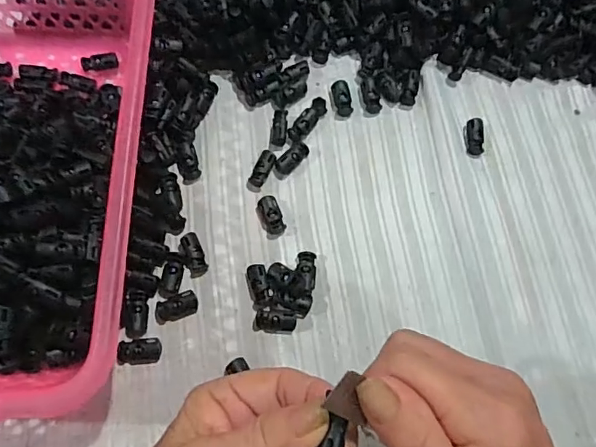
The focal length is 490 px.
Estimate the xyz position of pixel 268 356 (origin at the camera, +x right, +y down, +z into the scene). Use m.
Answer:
(-0.020, 0.088, 0.322)

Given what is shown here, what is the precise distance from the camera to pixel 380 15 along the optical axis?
1.269 ft

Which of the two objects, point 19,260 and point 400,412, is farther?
point 19,260

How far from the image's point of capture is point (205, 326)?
327 millimetres

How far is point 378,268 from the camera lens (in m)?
0.35

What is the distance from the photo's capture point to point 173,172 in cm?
35.1

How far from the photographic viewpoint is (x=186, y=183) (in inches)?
13.93

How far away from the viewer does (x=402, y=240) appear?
357 mm

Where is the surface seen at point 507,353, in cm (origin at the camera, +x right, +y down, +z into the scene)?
(13.7, 8.5, 32.5)

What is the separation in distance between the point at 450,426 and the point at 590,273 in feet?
0.76

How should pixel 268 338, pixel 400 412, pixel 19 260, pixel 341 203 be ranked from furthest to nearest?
pixel 341 203, pixel 268 338, pixel 19 260, pixel 400 412

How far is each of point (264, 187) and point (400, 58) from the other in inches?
5.84

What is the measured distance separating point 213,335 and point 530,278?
8.70 inches

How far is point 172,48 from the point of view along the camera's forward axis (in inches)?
13.86

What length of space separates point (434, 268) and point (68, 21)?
12.98 inches

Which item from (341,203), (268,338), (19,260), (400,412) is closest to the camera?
(400,412)

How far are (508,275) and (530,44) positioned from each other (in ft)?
0.61

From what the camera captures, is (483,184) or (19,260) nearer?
(19,260)

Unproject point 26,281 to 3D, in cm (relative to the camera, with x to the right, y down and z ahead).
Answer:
(-15.1, 3.2, 26.6)

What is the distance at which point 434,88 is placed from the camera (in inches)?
15.30

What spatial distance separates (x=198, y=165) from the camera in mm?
357

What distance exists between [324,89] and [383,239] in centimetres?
12.7

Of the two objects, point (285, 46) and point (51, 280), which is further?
point (285, 46)
